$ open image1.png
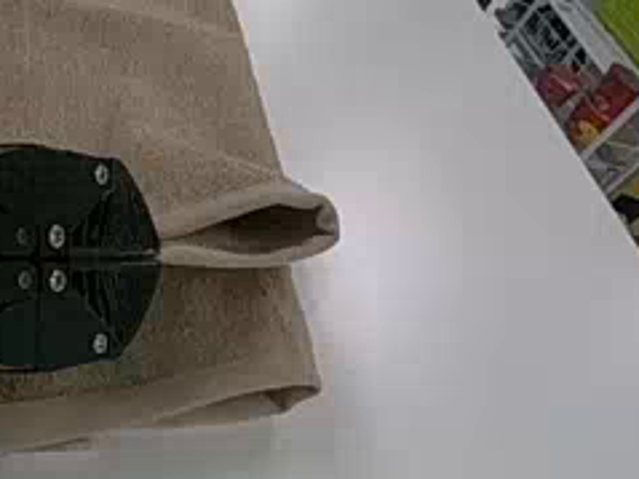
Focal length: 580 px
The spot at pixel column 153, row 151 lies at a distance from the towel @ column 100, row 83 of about 0.058 m.
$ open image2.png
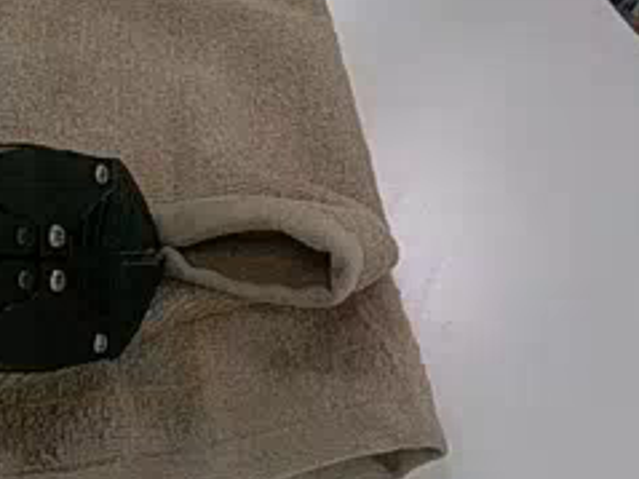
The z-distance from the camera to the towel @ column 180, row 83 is 0.251 m.
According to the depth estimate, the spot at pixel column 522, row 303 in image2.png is 0.267 m from the camera.
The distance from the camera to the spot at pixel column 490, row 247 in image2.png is 0.284 m.
